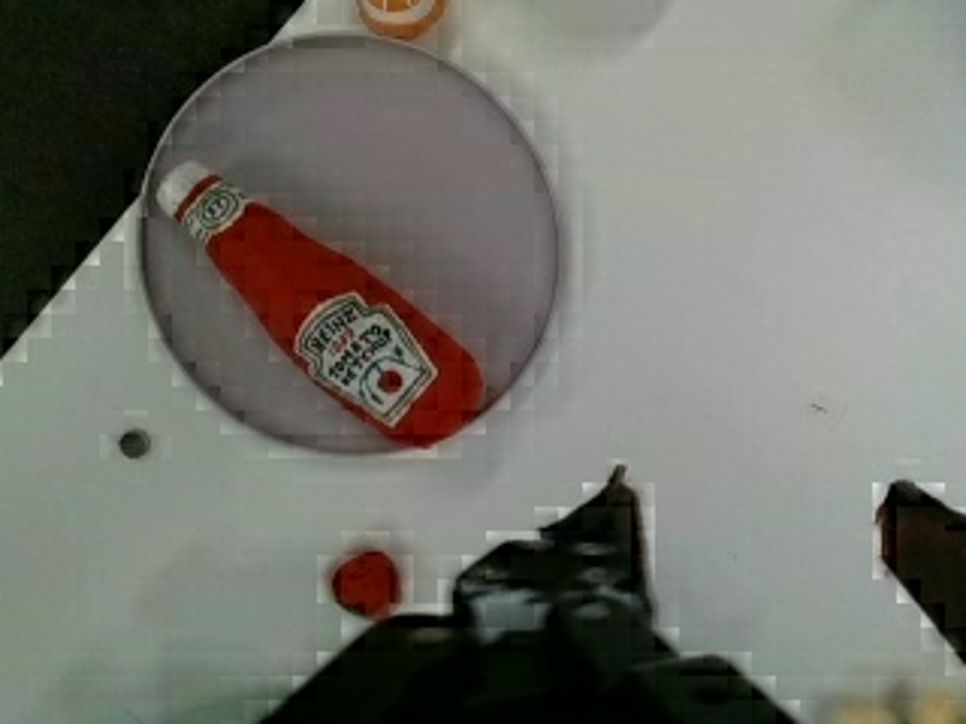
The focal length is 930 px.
The span of the small red fruit from edge to edge is 0.042 meters.
In this image, the depth of the ketchup bottle is roughly 0.509 meters.
